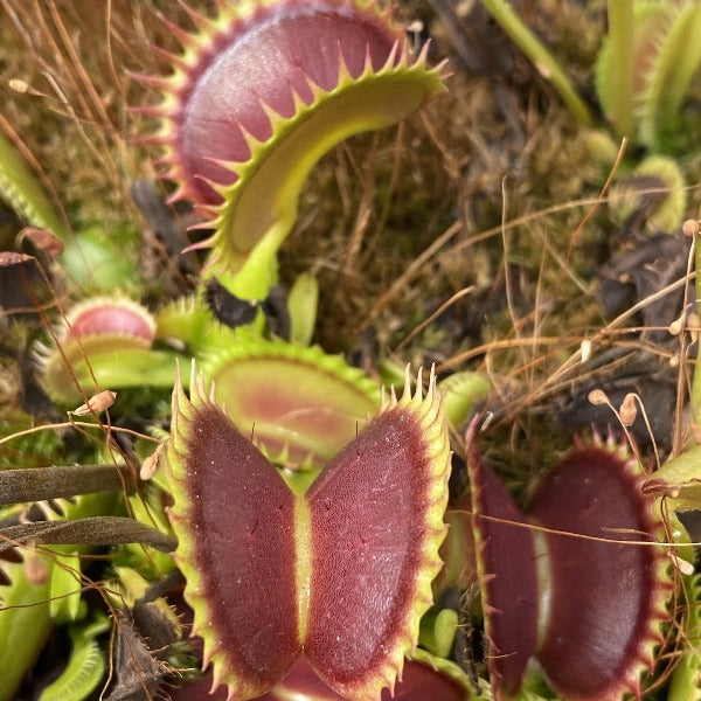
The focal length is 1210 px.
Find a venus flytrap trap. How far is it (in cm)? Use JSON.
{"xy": [311, 546], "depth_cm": 11.9}
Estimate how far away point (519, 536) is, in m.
0.13
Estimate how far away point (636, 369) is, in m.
0.14
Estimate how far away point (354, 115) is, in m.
0.13
